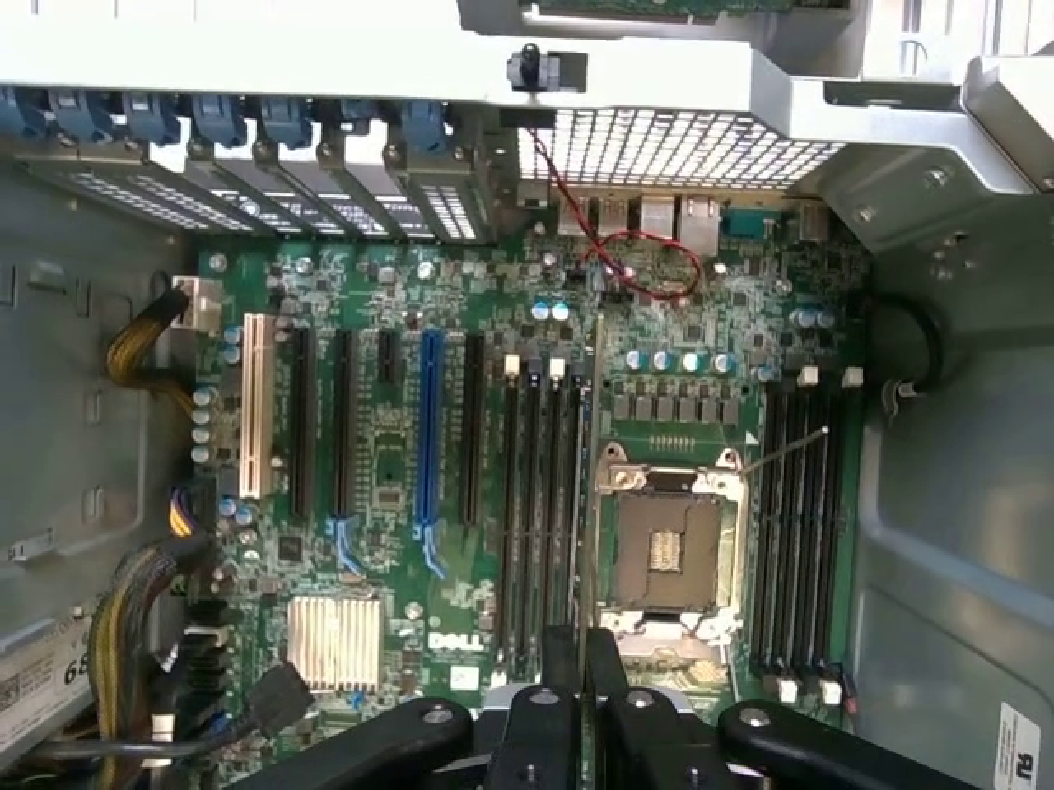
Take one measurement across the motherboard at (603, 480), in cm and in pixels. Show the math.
Physical size ≈ 30.9 cm
Edge pixels: (216, 511), (855, 460)
Size in the image = √((855 − 216)² + (511 − 460)²) = 641 px
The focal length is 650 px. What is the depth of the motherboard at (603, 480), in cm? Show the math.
Distance = focal length × physical size / size in the image = 650 × 30.9 / 641 = 31.3 cm
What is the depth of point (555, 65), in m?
0.16
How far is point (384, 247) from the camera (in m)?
0.31
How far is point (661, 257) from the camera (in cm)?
31.0
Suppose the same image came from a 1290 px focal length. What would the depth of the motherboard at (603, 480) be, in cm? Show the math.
Distance = focal length × physical size / size in the image = 1290 × 30.9 / 641 = 62.2 cm
